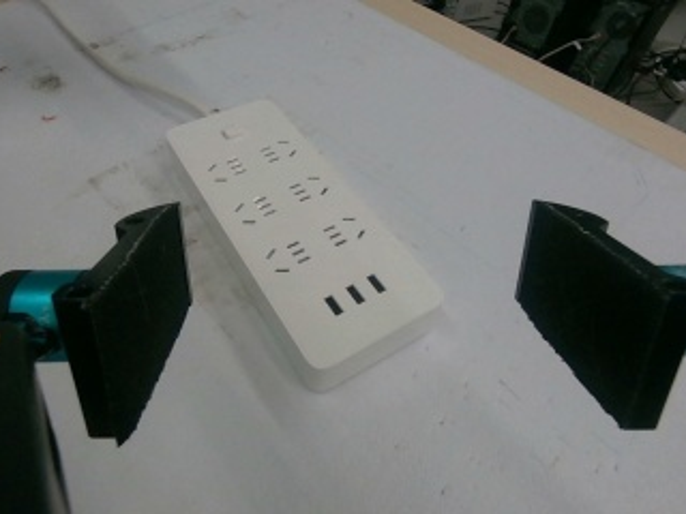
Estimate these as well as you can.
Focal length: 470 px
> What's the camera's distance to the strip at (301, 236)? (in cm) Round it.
27
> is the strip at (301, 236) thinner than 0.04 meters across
No
